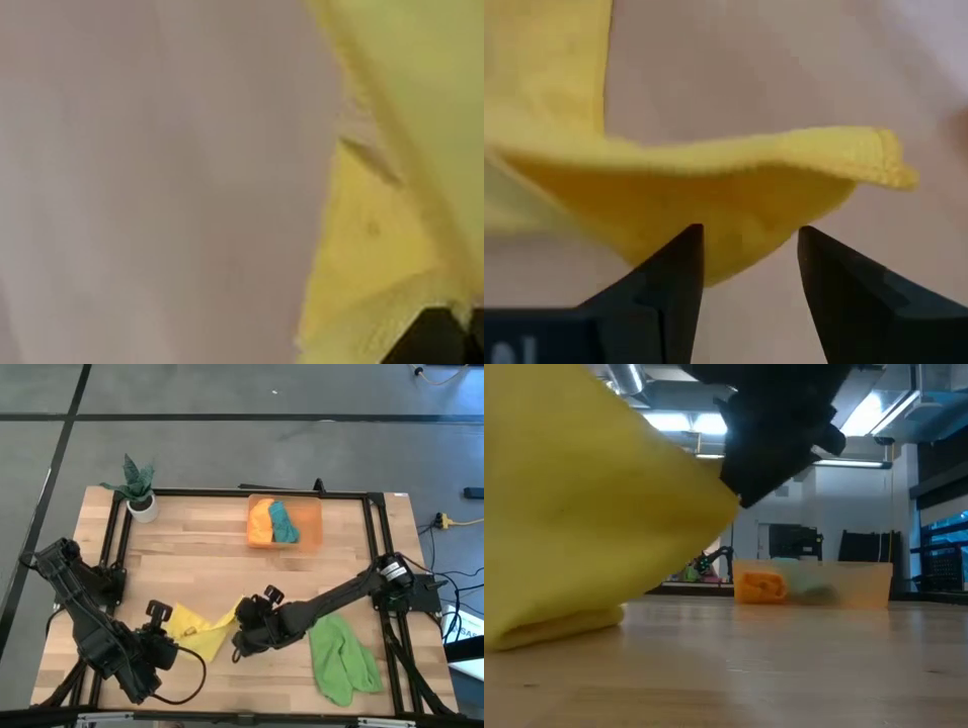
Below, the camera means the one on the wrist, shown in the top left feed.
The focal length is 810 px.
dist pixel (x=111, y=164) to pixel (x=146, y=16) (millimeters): 73
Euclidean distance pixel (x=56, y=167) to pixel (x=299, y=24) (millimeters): 150
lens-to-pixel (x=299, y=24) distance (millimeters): 357
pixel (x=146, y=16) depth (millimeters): 394
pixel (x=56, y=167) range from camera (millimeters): 428
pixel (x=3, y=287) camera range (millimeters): 453
